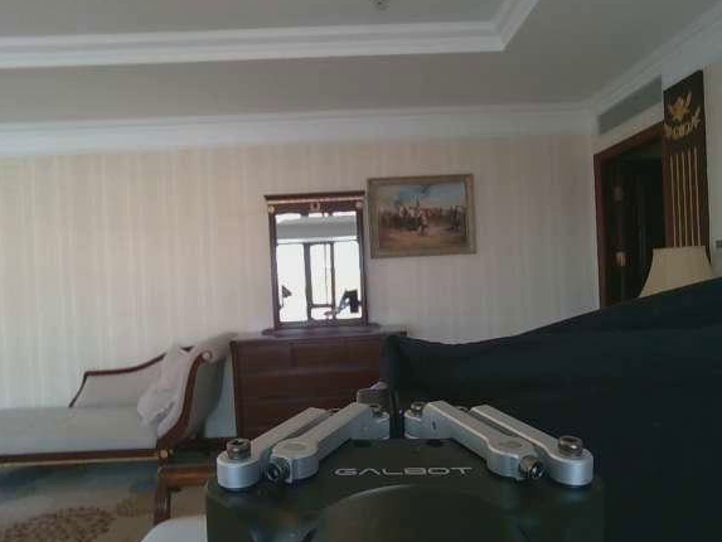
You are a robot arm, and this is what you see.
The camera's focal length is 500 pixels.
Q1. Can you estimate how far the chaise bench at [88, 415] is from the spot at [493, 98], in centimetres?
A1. Approximately 357.8 centimetres.

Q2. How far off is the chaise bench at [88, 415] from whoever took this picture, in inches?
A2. I'd estimate 129.9 inches.

